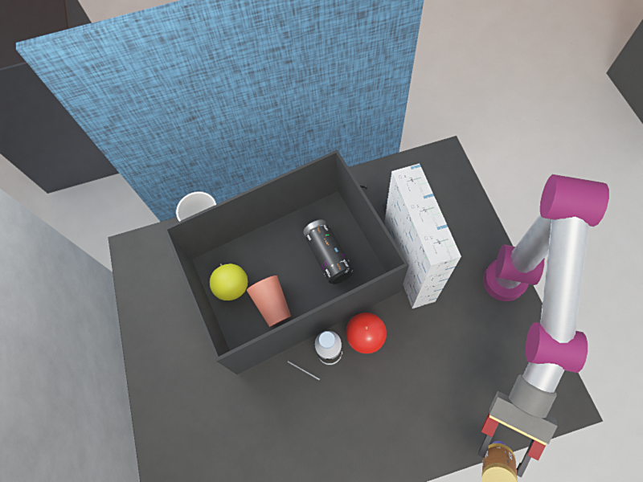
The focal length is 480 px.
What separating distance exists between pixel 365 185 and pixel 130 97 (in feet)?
2.071

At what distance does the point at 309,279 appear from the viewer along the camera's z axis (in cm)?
109.3

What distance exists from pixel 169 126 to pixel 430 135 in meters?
1.298

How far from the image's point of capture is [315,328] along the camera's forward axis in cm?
100.1

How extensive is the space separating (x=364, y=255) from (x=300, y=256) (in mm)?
150

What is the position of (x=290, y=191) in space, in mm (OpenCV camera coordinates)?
(-70, -111, 1078)

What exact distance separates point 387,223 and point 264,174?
745 mm

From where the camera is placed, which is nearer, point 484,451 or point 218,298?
point 484,451

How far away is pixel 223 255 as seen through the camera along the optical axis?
1.130 metres

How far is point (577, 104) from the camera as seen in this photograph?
224.8 cm

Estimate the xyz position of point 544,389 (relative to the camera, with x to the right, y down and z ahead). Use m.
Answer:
(0.368, 0.244, 0.789)

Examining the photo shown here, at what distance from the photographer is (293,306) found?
1071 millimetres

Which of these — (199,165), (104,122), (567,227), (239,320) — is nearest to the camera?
(567,227)

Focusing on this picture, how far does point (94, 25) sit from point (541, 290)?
1.748 metres

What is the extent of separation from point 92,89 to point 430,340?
0.981m

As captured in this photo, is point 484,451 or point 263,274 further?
point 263,274

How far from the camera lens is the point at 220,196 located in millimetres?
1731

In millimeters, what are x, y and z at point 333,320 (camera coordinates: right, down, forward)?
(25, 169, 1013)

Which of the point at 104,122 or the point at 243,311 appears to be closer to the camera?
the point at 243,311

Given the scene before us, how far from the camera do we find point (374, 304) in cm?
106.5

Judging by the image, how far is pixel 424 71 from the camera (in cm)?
237.7

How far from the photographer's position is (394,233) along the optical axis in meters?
1.017

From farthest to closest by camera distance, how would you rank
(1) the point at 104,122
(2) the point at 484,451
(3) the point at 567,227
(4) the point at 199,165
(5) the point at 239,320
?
(4) the point at 199,165
(1) the point at 104,122
(5) the point at 239,320
(2) the point at 484,451
(3) the point at 567,227
